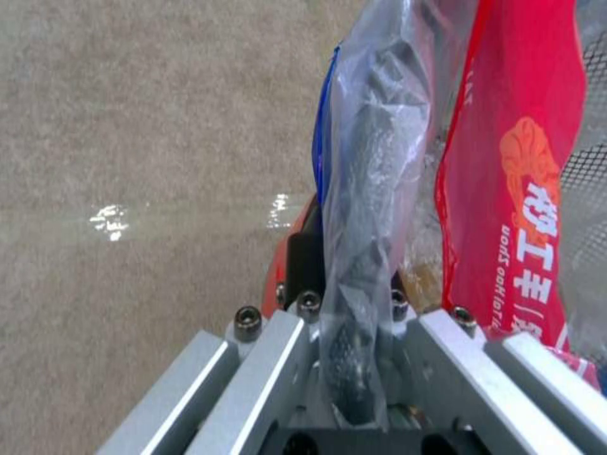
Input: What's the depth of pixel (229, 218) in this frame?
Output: ~45.3 cm
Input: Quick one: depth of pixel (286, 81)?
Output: ~58.3 cm
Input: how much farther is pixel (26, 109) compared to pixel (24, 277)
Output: ~7.7 cm
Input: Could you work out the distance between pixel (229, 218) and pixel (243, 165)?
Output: ~7.6 cm
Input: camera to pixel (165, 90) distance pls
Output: ~51.0 cm
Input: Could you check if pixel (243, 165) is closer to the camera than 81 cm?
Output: yes
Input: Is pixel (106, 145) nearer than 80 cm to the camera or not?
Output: yes
